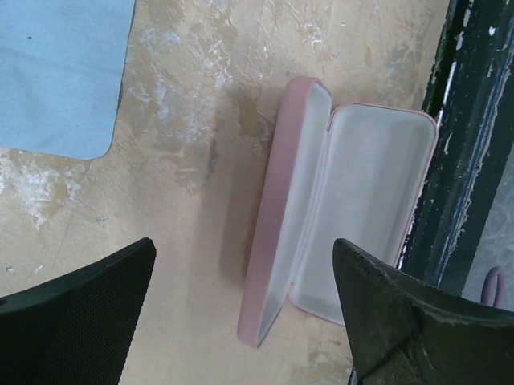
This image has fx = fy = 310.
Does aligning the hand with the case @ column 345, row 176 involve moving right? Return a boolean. True
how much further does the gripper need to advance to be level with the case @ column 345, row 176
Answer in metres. 0.086
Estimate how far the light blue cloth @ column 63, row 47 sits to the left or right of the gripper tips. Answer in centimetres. left: 9.0
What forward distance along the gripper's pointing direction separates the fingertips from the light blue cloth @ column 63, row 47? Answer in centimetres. 7.7
